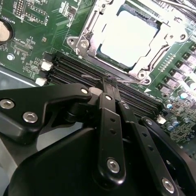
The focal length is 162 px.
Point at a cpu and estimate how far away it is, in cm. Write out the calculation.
Location: (128, 35)
Endpoints: (110, 29), (148, 51)
Span in pixels = √((148 − 110)² + (51 − 29)²) = 44 px
Real span ≈ 4.3 cm
Depth = focal length × real span / span in pixels = 162 × 4.3 / 44 = 15.8 cm
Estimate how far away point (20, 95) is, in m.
0.080
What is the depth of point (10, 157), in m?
0.064
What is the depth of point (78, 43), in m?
0.160
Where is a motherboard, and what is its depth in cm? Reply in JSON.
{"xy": [33, 24], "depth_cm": 15.6}
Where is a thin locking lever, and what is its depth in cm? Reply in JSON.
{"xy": [86, 76], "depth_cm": 18.3}
